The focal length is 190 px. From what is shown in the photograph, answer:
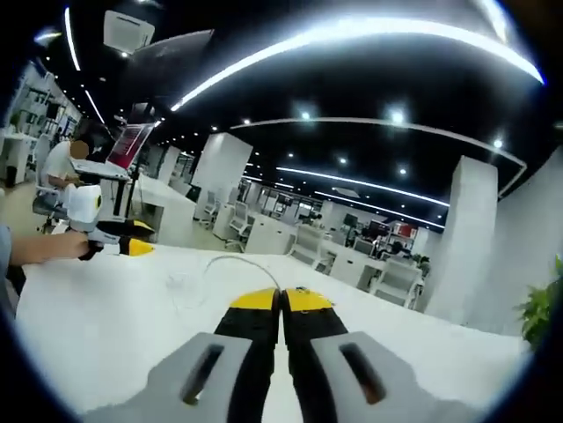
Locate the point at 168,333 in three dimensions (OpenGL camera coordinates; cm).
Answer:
(-18.9, -21.0, -21.7)

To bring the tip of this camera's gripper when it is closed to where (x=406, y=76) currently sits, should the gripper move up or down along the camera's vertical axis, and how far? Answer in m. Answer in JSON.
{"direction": "up", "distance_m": 1.562}

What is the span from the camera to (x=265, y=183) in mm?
5036

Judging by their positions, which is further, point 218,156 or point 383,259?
point 218,156

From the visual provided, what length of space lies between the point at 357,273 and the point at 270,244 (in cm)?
138.8

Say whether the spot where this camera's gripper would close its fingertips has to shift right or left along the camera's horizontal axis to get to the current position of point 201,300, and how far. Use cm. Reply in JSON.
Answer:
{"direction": "left", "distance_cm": 19.4}

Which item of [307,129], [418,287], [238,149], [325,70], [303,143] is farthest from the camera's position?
[238,149]

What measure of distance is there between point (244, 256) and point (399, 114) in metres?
2.568

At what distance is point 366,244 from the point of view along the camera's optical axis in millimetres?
3162

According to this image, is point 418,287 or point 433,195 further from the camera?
point 433,195

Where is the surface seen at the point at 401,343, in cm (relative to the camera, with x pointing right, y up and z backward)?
(36.3, -40.0, -35.2)

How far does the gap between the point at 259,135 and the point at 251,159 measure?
34.15 inches

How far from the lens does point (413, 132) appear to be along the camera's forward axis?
2159 mm

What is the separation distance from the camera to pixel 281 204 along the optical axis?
4898 millimetres

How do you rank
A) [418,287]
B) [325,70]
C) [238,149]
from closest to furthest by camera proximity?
[418,287]
[325,70]
[238,149]

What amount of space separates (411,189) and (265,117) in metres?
3.933

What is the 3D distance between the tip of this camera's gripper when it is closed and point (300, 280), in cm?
67.5

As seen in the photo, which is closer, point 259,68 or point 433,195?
point 259,68

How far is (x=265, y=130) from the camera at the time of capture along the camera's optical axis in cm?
425.6

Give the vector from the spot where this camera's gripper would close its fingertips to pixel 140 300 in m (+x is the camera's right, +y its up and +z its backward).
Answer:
(-0.289, -0.126, -0.127)

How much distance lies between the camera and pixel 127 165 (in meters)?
0.546

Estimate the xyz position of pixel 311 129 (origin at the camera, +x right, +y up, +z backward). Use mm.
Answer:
(636, 1628, -3471)

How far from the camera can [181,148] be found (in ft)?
15.446

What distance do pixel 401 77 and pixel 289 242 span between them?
268.5cm

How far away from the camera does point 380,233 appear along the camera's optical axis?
3914 mm

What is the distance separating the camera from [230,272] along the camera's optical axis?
0.598 metres

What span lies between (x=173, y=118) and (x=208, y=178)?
2.467m
